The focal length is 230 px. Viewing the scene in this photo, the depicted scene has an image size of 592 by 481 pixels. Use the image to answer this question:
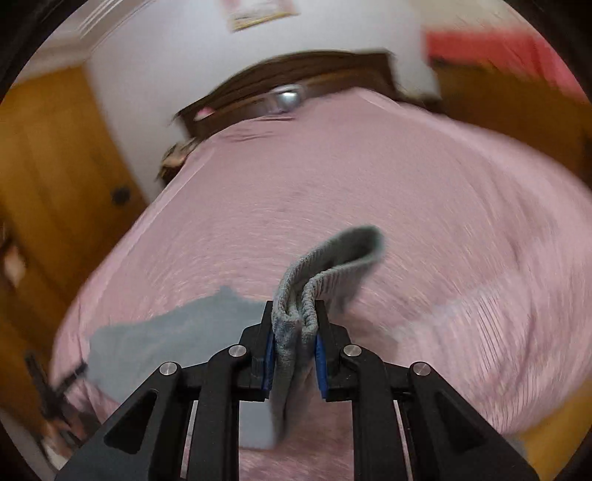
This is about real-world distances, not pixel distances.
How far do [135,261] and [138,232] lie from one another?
0.259m

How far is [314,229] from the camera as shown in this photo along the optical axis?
0.469 metres

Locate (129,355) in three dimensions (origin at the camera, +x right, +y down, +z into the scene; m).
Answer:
(-0.355, 0.226, 0.349)

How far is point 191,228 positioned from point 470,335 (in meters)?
0.730

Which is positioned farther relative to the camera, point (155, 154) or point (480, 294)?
point (155, 154)

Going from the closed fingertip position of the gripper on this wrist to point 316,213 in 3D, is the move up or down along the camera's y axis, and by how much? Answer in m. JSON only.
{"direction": "up", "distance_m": 0.116}

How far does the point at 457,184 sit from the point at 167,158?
6.999ft

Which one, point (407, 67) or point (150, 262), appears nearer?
point (150, 262)

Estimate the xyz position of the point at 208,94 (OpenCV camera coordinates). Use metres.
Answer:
(-0.872, -1.509, 1.751)

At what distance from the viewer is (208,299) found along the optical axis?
0.408m

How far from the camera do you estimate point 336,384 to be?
0.071 m

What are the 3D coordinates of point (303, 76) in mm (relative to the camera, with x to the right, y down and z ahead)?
(61, -1572, 1663)

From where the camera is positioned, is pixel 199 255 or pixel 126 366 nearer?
pixel 126 366

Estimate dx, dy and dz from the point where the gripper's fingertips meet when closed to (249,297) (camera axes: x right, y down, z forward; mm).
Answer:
(-84, 48, 257)

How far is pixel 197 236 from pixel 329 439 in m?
0.576

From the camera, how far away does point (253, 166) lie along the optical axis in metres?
0.898

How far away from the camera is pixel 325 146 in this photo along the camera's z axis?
0.832m

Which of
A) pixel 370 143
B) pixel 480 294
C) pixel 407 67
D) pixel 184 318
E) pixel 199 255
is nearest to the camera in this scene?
pixel 480 294

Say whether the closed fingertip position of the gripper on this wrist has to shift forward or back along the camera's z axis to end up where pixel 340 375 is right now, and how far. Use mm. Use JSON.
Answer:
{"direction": "back", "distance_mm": 54}

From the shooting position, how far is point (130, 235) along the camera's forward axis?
84.9cm

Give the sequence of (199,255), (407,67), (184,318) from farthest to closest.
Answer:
(407,67) > (199,255) > (184,318)

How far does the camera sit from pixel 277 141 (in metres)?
1.112

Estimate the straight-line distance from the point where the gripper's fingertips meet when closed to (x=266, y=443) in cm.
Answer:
21.7

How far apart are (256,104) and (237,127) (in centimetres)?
42.7

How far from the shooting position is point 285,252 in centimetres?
44.6

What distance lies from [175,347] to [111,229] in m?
2.326

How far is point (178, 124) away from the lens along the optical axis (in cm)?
192.2
